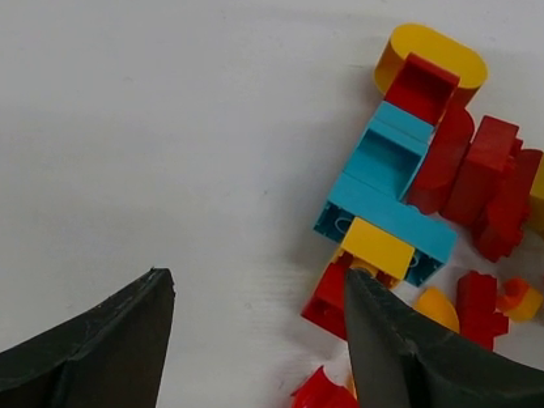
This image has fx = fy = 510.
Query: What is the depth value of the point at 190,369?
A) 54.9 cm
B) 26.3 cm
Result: B
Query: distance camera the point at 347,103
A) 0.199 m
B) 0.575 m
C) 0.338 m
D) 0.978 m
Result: C
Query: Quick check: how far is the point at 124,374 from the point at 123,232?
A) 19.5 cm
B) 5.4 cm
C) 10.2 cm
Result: A
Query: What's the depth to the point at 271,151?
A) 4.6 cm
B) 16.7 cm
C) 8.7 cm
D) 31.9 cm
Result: D
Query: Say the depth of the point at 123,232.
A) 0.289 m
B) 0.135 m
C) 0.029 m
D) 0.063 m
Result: A
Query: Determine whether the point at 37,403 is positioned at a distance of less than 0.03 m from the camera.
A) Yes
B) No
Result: B
